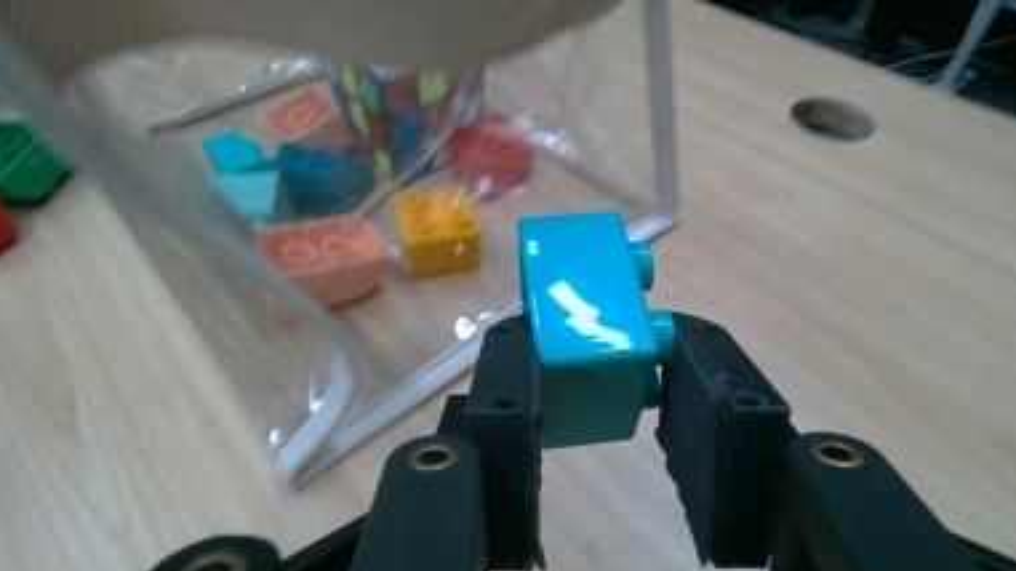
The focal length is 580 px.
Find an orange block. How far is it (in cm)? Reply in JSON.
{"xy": [438, 230], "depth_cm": 24.1}
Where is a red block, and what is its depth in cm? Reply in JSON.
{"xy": [489, 150], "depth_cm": 28.8}
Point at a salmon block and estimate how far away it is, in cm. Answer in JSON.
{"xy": [329, 254], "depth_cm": 23.1}
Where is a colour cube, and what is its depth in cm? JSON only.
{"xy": [390, 102], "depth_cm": 26.0}
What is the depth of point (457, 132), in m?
0.292
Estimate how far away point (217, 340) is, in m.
0.228
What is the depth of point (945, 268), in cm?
26.7
